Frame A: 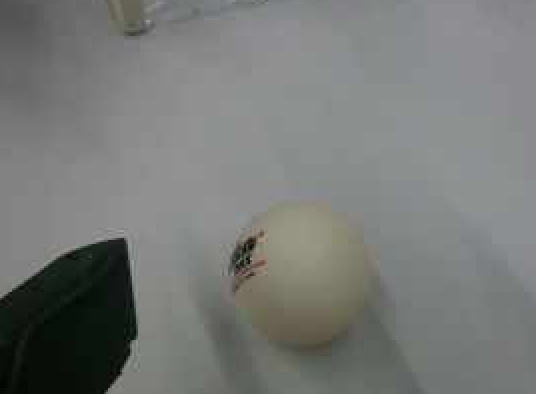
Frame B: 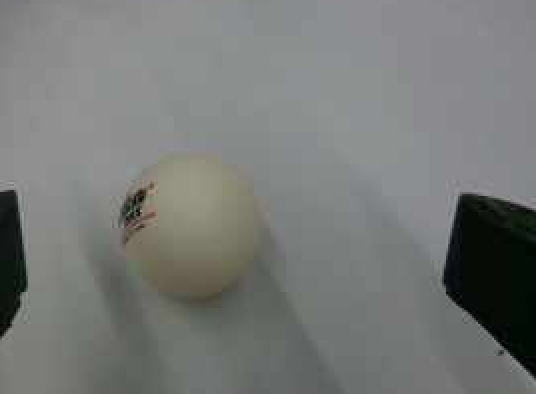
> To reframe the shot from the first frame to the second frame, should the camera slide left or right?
right
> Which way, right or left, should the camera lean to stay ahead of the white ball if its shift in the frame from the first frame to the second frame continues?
left
